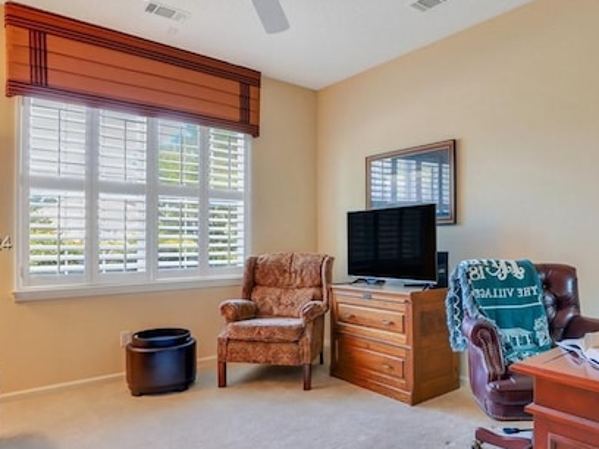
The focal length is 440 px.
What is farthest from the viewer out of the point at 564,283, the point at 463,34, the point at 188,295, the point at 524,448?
the point at 188,295

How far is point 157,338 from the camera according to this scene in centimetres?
362

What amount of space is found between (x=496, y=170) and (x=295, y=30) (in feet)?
6.28

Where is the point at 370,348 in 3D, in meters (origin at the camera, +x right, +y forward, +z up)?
(0.56, 3.37, -0.97)

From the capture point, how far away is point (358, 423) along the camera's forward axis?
8.87 feet

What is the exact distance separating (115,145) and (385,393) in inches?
116

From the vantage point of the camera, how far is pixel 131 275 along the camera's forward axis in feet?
13.0

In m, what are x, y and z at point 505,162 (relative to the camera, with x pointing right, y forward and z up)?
(1.54, 3.12, 0.47)

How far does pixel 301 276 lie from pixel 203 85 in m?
1.94

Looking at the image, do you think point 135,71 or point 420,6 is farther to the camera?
point 135,71

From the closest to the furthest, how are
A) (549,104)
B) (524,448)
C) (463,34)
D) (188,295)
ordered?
(524,448), (549,104), (463,34), (188,295)

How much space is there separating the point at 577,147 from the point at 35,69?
384cm

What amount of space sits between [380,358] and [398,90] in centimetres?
239

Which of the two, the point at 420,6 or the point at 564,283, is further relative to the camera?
the point at 420,6

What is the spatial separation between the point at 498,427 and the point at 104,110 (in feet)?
12.2

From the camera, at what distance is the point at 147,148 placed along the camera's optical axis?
160 inches

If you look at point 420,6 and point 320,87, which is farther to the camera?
point 320,87

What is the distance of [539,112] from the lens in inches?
115

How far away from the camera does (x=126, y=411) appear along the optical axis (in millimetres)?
3140

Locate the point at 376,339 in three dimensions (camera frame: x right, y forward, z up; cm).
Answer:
(60, 331, -89)

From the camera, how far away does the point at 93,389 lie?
364 centimetres

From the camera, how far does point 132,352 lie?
343 cm

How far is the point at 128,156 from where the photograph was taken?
3.99 metres
